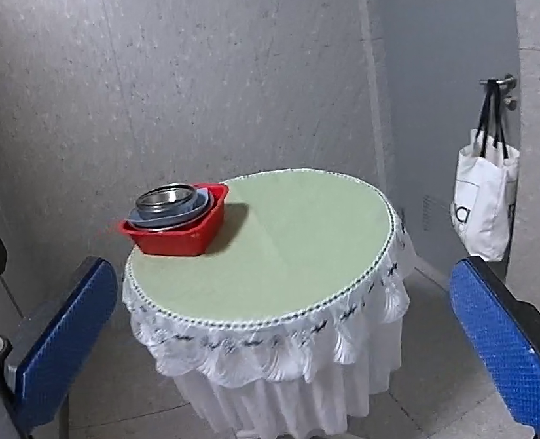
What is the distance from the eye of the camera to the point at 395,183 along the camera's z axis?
2.126 metres

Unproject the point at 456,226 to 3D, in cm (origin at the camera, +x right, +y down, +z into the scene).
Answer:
(67.8, 4.5, 136.5)

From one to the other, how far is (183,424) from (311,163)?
1331mm

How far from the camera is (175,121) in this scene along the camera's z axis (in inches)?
64.94

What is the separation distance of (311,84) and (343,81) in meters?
0.174

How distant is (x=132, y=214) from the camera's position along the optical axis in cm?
84.6

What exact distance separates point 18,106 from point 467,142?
1.860 meters

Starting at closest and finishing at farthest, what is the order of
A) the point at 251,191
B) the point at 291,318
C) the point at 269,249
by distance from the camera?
the point at 291,318 → the point at 269,249 → the point at 251,191

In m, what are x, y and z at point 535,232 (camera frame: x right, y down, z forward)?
(0.915, 0.086, 1.186)

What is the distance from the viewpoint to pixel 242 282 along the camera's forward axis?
0.730 m

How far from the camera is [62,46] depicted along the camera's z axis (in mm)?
1366

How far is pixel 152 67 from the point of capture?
5.013 feet

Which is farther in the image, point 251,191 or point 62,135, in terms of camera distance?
point 62,135

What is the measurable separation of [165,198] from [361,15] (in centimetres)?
143.5

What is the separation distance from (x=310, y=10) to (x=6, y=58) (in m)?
1.371

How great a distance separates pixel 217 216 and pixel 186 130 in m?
0.915

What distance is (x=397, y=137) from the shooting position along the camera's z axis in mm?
1956

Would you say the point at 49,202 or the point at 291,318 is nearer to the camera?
the point at 291,318

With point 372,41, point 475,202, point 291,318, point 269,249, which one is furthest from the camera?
point 372,41

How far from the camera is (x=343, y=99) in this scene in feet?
6.154

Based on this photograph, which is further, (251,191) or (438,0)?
(438,0)

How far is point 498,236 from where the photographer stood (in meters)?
1.257

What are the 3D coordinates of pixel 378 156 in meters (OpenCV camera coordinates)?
(0.580, -0.328, 2.076)
